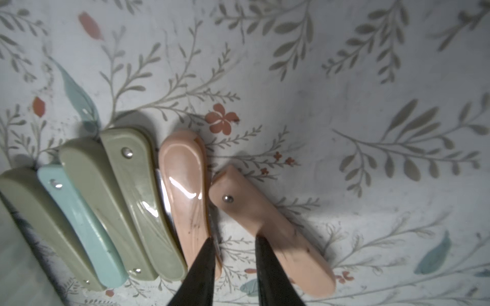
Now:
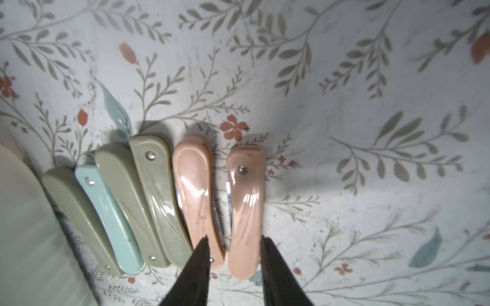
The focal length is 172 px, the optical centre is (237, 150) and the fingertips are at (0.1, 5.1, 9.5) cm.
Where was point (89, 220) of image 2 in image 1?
[59, 229]
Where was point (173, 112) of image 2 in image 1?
[149, 100]
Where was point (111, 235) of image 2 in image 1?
[88, 245]
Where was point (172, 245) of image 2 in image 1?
[160, 257]
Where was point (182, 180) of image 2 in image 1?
[171, 182]
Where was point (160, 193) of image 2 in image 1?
[141, 197]
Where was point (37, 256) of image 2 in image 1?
out of view
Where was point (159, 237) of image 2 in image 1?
[145, 247]
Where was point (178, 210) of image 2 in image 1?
[164, 217]
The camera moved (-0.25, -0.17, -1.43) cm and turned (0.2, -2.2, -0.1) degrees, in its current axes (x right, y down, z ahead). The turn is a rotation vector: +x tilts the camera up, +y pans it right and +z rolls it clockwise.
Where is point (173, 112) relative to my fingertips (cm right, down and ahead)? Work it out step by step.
In image 1: (149, 100)
Lens distortion: small
With the camera's turn undone = (149, 100) rotated by (-0.2, 2.2, 0.1) degrees = (157, 101)
Parallax in x = 157 - 173 = -16 px
Pixels from centre = 157 - 237 = -80 px
Depth = (focal length × move right - pixels from centre × move ahead) / parallax = (172 × (-0.25) - (-80) × (-1.43)) / (-16) = (-43 - 114.4) / (-16) = -157.4 / (-16) = 9.8 cm
Right of the camera ≈ -3.6 cm
Down from the camera ≈ -2.0 cm
Offset = (right, down, depth) - fingertips = (-3.6, -2.0, 9.8) - (0.1, 5.1, 9.5) = (-3.7, -7.1, 0.3) cm
Would the fingertips close on that exact spot? no
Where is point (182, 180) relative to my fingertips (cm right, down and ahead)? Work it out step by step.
In image 1: (171, 182)
Lens distortion: small
With the camera's turn undone = (171, 182) rotated by (-0.2, 2.2, 0.1) degrees = (178, 182)
Parallax in x = 178 - 182 = -4 px, too small to triangulate
Estimated depth ≈ 10.0 cm
Right of the camera = (x - centre x) × depth / focal length = (182 - 237) × 10.0 / 172 = -3.2 cm
Down from the camera = (y - centre y) × depth / focal length = (180 - 150) × 10.0 / 172 = 1.7 cm
Offset = (right, down, depth) - fingertips = (-3.2, 1.7, 10.0) - (0.1, 5.1, 9.5) = (-3.3, -3.4, 0.5) cm
Would the fingertips close on that exact spot? no
